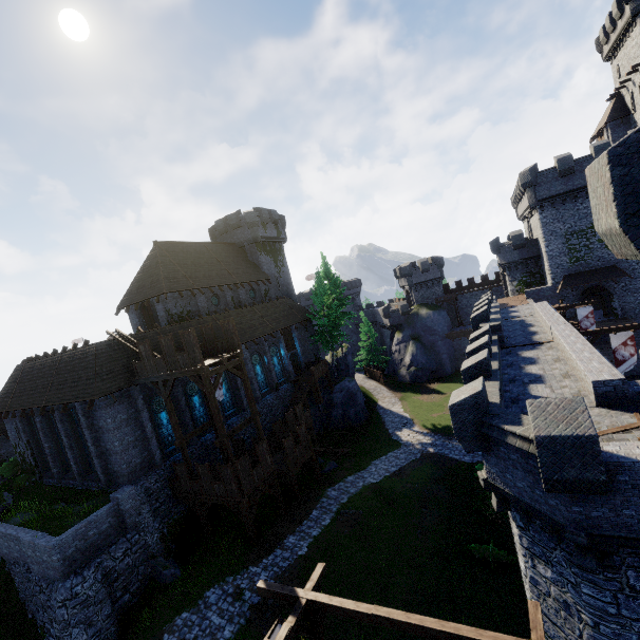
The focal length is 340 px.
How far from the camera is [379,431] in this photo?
37.6 m

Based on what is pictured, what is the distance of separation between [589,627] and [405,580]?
9.97 metres

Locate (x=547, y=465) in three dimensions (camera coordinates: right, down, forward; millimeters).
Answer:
(5961, 3807, 8735)

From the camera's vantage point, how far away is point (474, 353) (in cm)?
1785

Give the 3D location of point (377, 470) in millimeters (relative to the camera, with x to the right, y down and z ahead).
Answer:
(4884, 12780, 28425)

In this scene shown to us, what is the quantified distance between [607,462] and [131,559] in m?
22.8

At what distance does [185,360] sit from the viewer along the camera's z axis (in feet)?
63.3

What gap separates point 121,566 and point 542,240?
4582cm

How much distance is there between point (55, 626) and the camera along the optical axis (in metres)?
16.0

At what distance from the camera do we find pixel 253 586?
55.7 ft

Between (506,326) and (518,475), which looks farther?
(506,326)

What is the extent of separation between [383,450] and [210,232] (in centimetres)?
3336

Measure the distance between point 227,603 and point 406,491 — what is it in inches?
544

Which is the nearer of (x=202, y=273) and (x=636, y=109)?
(x=202, y=273)

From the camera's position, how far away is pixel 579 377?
14504 mm

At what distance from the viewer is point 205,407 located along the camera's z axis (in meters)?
27.1

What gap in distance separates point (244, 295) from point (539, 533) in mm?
32651

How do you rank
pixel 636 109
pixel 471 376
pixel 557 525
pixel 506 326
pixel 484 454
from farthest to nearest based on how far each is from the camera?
pixel 636 109
pixel 506 326
pixel 471 376
pixel 484 454
pixel 557 525

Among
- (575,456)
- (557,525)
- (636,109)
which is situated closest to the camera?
(575,456)

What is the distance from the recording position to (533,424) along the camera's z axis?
356 inches

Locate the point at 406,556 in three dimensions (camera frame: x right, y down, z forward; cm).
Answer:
(506, 1389, 1961)

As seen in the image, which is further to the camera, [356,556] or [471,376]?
[356,556]

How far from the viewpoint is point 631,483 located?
8.42 m
